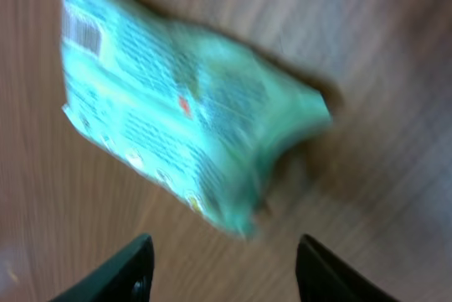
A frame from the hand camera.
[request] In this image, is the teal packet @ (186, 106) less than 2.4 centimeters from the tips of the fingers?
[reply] Nope
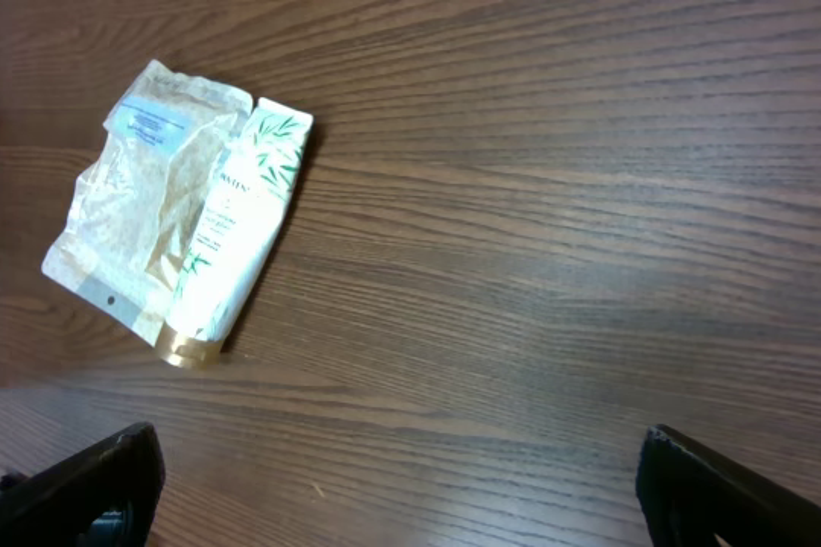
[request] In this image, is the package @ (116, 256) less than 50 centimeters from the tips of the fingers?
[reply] Yep
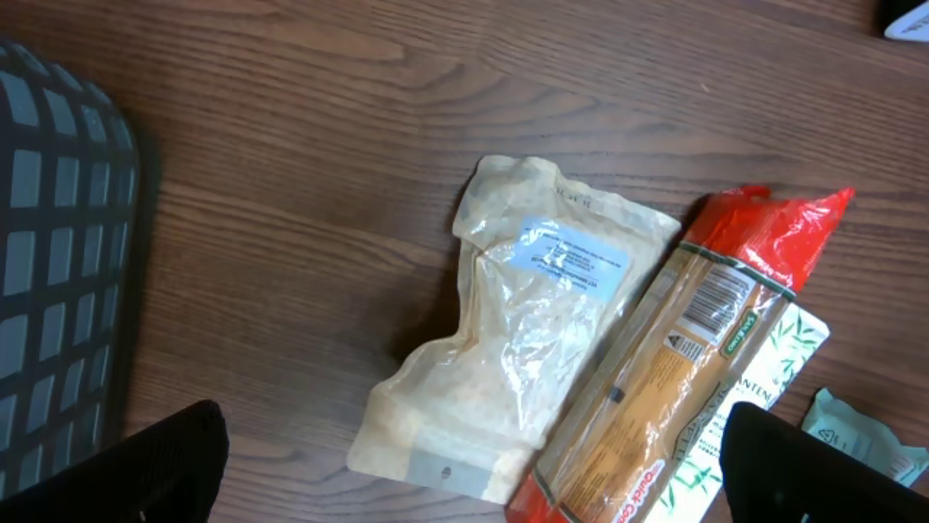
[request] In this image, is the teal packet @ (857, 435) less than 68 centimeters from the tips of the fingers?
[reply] Yep
